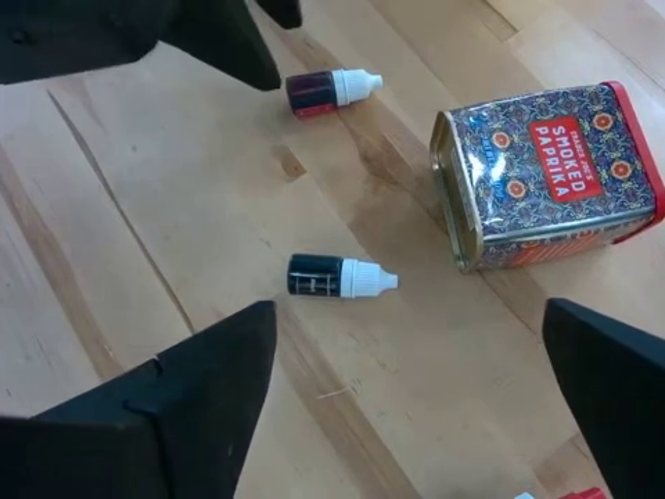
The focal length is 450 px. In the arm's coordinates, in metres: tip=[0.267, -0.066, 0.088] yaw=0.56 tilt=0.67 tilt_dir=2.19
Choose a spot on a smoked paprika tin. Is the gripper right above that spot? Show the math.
Smoked paprika tin: at (552, 187)
Spot straight below the gripper: (411, 357)
Offset right in the picture ≈ 0.056 m
Offset up in the picture ≈ 0.063 m
Picture right, in the arm's axes = (cos(yaw), sin(yaw)) = (cos(0.56), sin(0.56)) = (0.847, 0.531)
Picture up, in the arm's axes = (-sin(yaw), cos(yaw)) = (-0.531, 0.847)
Move = offset right · picture right + offset up · picture up = 0.056 · (0.847, 0.531) + 0.063 · (-0.531, 0.847) = (0.014, 0.083) m
Target = tip + move = (0.267, -0.066) + (0.014, 0.083) = (0.281, 0.017) m
Distance to move = √(0.014² + 0.083²) = 0.084 m
Lined up (within 0.02 m)? 0.084 ≥ 0.02, so no
